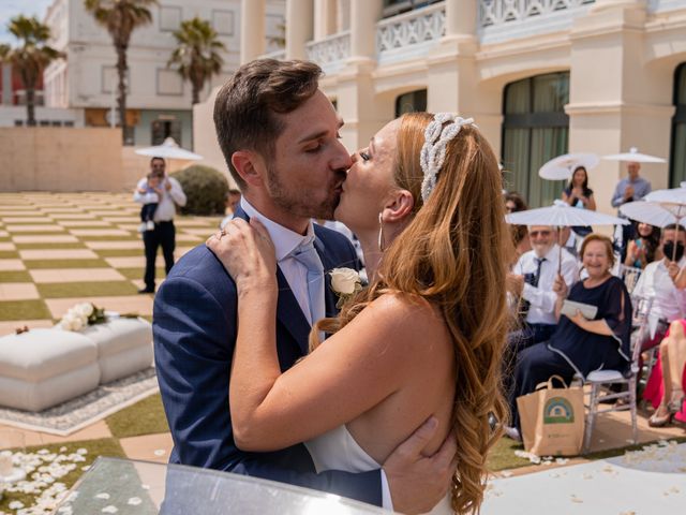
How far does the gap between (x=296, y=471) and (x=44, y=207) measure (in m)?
29.8

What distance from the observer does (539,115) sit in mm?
18266

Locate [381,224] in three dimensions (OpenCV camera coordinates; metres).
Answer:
(0.10, -0.09, 2.17)

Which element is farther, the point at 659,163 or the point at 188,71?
the point at 188,71

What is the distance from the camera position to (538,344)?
7023mm

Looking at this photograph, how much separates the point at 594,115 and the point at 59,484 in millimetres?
11937

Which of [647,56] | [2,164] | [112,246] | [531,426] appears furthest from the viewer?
[2,164]

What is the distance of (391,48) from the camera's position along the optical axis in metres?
22.4

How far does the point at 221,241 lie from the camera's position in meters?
2.20

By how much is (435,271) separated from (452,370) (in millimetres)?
276

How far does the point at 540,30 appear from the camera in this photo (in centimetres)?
1627

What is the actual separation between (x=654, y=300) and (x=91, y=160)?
117ft

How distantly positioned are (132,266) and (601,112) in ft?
30.0

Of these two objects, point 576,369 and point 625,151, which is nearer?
point 576,369

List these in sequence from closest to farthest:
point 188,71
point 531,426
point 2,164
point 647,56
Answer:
point 531,426 → point 647,56 → point 2,164 → point 188,71

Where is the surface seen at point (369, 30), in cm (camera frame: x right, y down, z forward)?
(74, -639, 2289)

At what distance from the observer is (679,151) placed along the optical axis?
14.9 metres

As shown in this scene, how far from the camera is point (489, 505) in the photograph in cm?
527

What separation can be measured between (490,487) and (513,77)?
14039 millimetres

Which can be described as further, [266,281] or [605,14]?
[605,14]

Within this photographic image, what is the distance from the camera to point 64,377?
7297 mm

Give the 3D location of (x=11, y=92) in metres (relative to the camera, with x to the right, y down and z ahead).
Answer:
(-28.36, -14.07, 69.38)

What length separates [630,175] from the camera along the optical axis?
1325cm
